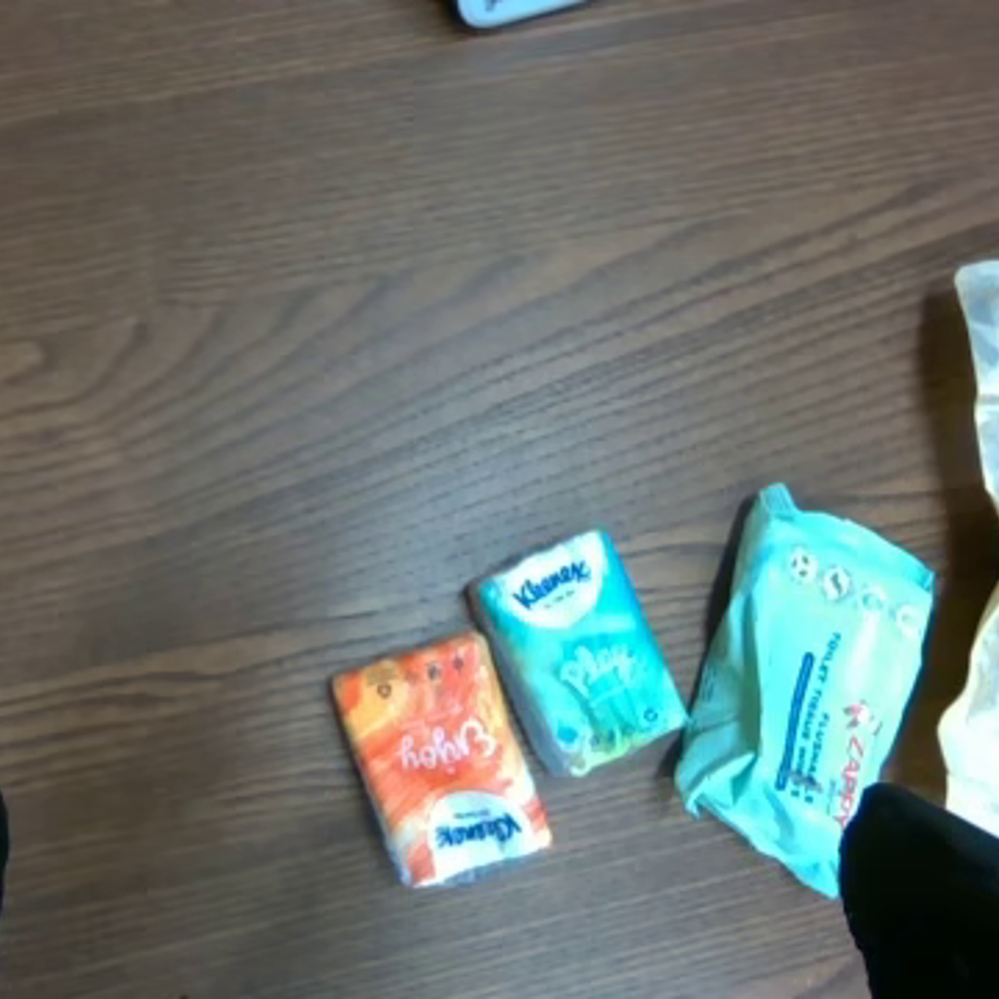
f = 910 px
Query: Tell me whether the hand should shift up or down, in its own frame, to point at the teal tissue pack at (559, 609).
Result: down
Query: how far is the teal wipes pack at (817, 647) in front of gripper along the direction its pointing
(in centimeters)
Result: 19.0 centimeters
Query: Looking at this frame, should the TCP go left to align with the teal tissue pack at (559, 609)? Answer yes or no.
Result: no
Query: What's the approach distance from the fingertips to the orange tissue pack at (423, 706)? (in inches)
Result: 6.4 inches
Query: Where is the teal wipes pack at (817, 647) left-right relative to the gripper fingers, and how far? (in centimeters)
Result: 14.0 centimeters to the right
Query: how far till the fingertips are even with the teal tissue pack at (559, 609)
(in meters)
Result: 0.185 meters
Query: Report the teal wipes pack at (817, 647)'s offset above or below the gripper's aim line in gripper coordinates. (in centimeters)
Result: 11.3 centimeters down
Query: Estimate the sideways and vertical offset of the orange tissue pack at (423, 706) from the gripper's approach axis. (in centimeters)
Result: 0.2 centimeters to the right / 11.6 centimeters down
